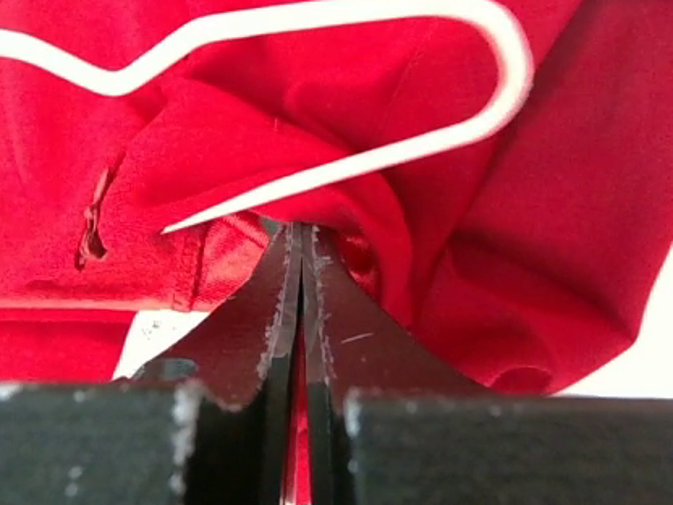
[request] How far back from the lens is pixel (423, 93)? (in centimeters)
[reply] About 18.8 cm.
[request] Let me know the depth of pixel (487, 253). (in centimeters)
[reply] About 20.2 cm.
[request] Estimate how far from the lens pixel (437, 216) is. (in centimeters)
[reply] About 19.6 cm.
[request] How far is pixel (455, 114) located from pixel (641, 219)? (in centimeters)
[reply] About 6.5 cm.
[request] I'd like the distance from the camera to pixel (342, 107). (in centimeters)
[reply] About 19.1 cm.
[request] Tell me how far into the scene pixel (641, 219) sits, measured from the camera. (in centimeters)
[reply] About 19.4 cm.
